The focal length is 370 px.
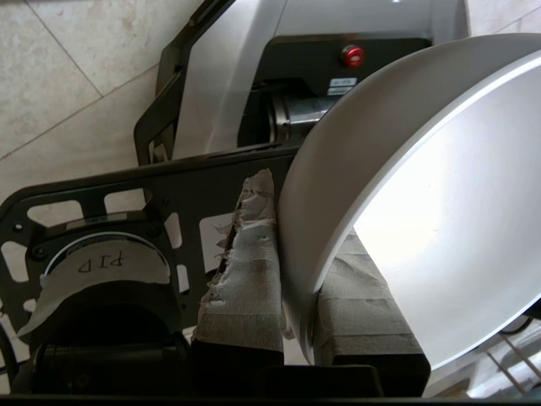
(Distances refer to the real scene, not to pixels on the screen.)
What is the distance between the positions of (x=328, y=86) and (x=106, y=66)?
38.1 cm

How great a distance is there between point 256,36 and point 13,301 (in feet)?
1.201

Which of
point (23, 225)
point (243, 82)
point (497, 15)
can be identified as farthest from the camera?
point (497, 15)

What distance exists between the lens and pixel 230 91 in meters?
0.467

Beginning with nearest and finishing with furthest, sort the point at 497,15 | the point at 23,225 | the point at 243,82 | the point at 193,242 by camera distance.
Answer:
the point at 23,225 < the point at 193,242 < the point at 243,82 < the point at 497,15

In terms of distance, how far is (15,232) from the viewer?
0.794 ft

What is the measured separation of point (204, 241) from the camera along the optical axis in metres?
0.310

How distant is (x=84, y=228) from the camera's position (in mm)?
255

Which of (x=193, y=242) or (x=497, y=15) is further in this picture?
(x=497, y=15)

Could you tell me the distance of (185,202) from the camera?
0.952 feet

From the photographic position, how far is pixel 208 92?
0.467m

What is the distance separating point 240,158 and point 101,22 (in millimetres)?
452

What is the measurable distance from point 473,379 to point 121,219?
367.7cm

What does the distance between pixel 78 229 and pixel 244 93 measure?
0.291 metres

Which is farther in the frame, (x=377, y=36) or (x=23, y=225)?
(x=377, y=36)

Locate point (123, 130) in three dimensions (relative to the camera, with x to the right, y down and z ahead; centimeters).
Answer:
(-28.3, -13.9, 69.5)

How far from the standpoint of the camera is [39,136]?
0.643 meters

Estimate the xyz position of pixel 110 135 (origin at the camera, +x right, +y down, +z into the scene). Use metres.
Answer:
(-0.305, -0.129, 0.692)

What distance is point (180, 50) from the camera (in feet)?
1.464

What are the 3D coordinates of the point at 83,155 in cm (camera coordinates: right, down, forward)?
(-36.0, -9.1, 69.3)

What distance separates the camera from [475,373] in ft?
10.128

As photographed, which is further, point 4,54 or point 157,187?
point 4,54

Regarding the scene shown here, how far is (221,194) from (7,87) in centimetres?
51.3
